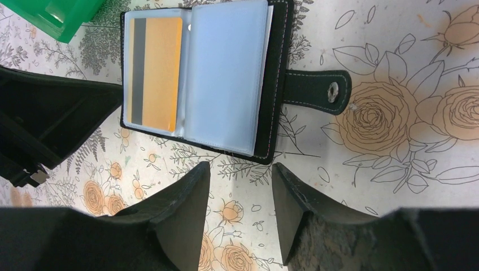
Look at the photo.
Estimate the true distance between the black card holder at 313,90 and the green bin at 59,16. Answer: 223 mm or so.
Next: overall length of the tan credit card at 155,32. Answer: Around 82 mm long.
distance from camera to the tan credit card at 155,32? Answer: About 183 mm from the camera.
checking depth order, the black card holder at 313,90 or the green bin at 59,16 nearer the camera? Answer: That would be the black card holder.
